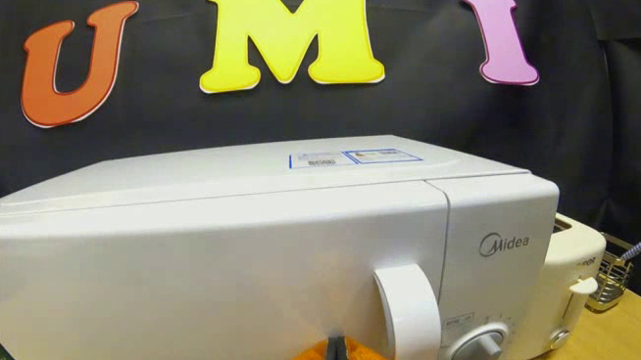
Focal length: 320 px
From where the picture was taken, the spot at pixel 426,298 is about 11 centimeters away.
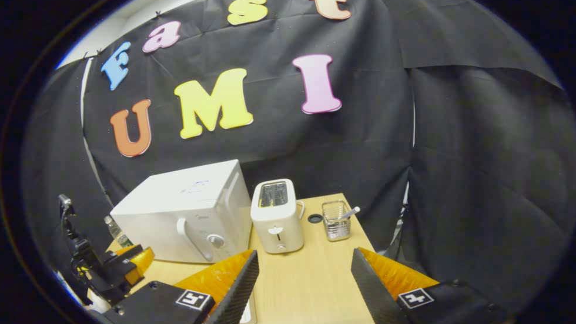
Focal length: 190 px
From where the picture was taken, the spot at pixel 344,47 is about 68 centimeters away.
